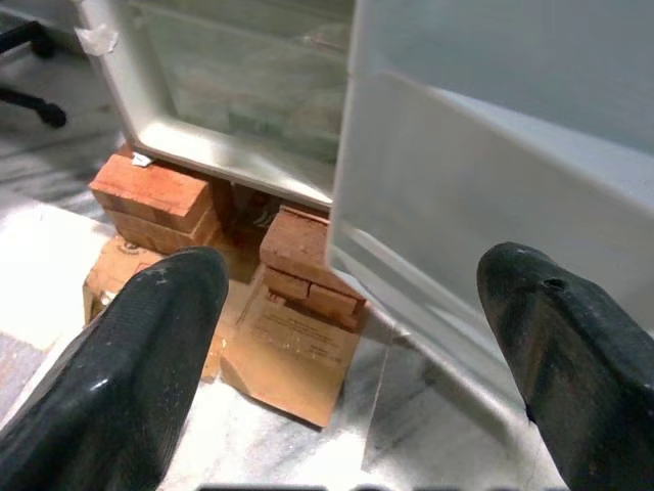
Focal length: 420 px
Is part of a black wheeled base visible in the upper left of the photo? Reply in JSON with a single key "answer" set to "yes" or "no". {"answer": "yes"}
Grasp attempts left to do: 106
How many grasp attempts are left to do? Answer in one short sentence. There are 106 grasp attempts left to do.
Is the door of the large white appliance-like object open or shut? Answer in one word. Open
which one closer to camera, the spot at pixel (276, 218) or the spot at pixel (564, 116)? the spot at pixel (564, 116)
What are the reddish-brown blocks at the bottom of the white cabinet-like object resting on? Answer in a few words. On pieces of brown cardboard
